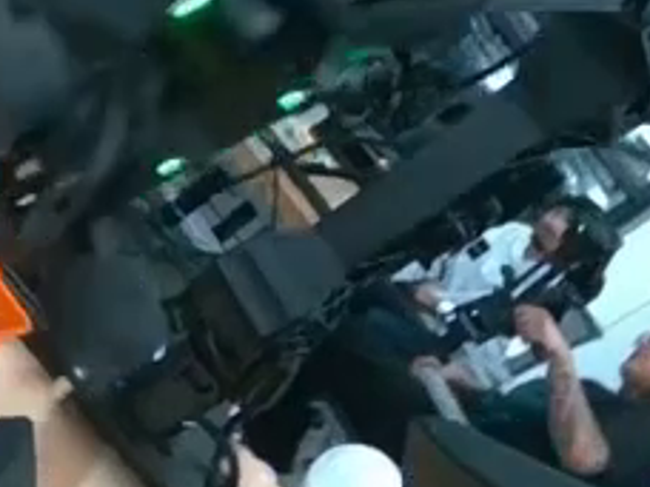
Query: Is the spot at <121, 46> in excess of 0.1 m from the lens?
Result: Yes.
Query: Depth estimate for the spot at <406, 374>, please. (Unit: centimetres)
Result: Approximately 209.6 cm.
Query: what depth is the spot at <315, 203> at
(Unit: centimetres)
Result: Estimated at 185.5 cm.
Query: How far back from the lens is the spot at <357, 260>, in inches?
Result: Close to 22.7 in.
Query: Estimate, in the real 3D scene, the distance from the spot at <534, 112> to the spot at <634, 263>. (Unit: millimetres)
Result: roughly 3854 mm
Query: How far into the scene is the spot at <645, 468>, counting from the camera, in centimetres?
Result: It's roughly 192.5 cm from the lens.
